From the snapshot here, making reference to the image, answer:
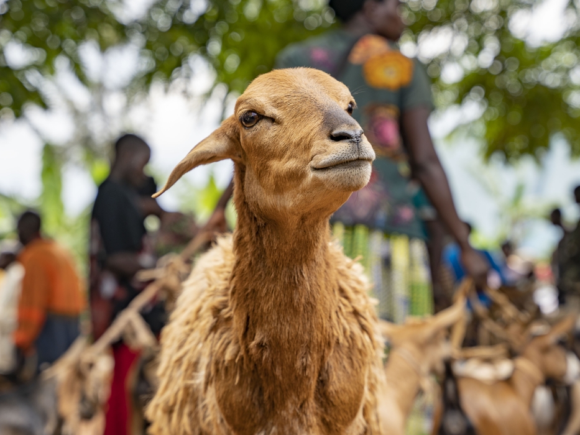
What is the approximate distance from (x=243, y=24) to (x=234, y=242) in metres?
4.09

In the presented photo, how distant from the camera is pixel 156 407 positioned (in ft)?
7.72

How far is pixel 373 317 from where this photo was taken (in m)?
2.20

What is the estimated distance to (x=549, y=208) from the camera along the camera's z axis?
27005 mm

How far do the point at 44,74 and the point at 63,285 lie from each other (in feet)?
7.97

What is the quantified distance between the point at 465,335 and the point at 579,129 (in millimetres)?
5281

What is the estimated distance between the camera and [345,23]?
132 inches

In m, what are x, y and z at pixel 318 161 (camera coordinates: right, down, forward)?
(0.07, -0.14, 1.64)

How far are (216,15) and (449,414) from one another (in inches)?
143

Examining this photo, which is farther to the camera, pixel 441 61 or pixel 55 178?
pixel 55 178

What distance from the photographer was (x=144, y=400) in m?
3.65

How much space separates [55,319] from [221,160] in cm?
559

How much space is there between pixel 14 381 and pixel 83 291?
25.6ft

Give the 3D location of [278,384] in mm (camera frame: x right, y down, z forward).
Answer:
(-32, 479, 1811)

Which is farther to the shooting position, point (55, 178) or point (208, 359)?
point (55, 178)

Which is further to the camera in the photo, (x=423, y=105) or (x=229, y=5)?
(x=229, y=5)

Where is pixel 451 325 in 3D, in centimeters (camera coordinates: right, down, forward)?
(86, 58, 338)

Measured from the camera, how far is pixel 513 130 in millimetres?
8230

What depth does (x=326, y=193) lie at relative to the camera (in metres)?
1.66

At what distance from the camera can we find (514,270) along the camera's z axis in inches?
494

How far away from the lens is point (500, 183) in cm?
2921

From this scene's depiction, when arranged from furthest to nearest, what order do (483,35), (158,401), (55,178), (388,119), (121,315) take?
(55,178)
(483,35)
(121,315)
(388,119)
(158,401)

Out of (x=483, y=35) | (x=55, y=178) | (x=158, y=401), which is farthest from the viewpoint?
(x=55, y=178)
